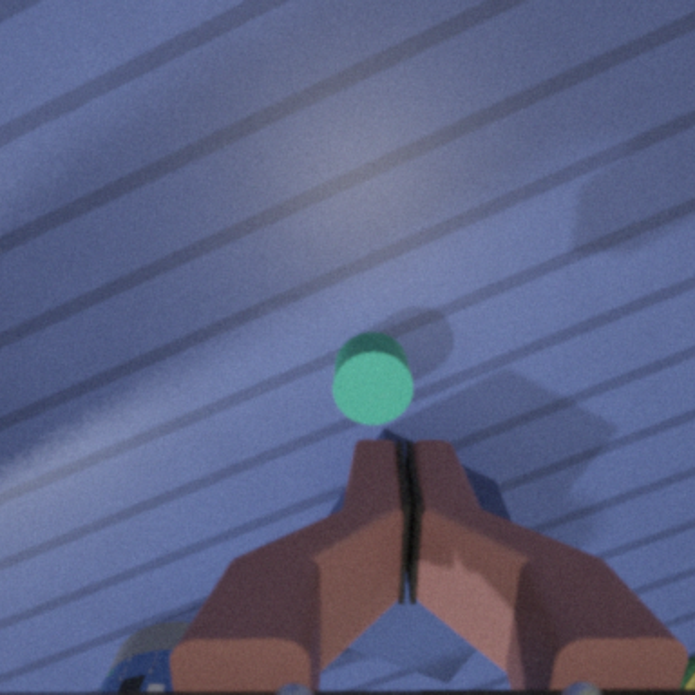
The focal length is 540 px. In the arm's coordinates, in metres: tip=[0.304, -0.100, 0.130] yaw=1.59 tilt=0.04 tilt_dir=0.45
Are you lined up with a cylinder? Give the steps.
Cylinder: pixel (371, 379)
Where the gripper would land: (386, 364)
Gap right in the image ≈ -0.005 m
Gap up in the image ≈ -0.006 m
Image right, in the arm's axes = (cos(yaw), sin(yaw)) = (cos(1.59), sin(1.59)) = (-0.019, 1.000)
Image up, in the arm's axes = (-sin(yaw), cos(yaw)) = (-1.000, -0.019)
Move = gap right × image right + gap up × image up = -0.005 × (-0.019, 1.000) + (-0.006) × (-1.000, -0.019) = (0.006, -0.005) m
Goal = tip + move = (0.304, -0.100) + (0.006, -0.005) = (0.310, -0.105) m
Distance to move = √(0.006² + (-0.005)²) = 0.008 m
Lined up (within 0.02 m)? 0.008 < 0.02, so yes
